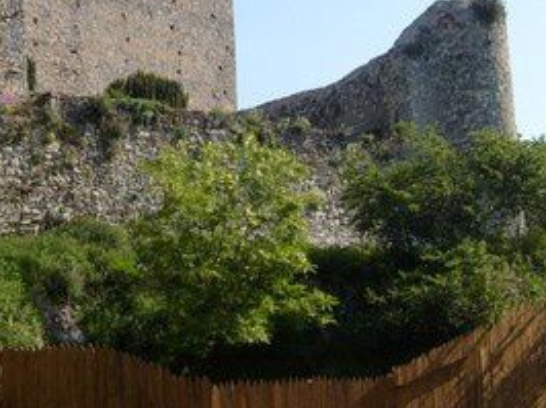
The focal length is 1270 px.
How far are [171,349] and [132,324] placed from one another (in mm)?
1166

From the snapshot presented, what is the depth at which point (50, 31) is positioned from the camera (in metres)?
33.7

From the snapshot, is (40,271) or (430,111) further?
(430,111)

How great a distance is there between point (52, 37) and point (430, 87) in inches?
397

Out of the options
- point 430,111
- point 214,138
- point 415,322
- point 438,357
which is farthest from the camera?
point 430,111

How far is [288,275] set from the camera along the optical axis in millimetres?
20942

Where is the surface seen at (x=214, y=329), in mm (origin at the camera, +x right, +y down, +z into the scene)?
(-918, 1948, 19979)

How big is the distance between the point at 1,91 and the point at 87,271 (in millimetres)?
4473

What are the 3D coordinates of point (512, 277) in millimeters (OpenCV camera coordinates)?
(4241, 1301, 23164)

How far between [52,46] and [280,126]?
8.24 metres

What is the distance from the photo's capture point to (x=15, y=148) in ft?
78.8

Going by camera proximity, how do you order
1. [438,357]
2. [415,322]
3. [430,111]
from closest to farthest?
[438,357], [415,322], [430,111]

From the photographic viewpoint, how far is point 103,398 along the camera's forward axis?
15.6 meters

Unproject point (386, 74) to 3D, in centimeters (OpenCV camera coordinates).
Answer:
(302, -345, 3401)

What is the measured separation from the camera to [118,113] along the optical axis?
25.8 meters

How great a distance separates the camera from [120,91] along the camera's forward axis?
32.5 meters

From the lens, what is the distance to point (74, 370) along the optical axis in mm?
15610

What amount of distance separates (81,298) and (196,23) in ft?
59.4

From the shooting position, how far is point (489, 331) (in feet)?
66.2

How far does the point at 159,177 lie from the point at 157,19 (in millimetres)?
15437

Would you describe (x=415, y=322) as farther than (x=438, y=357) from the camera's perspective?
Yes

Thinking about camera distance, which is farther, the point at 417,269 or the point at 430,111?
the point at 430,111

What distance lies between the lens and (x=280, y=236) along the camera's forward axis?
21.5 m
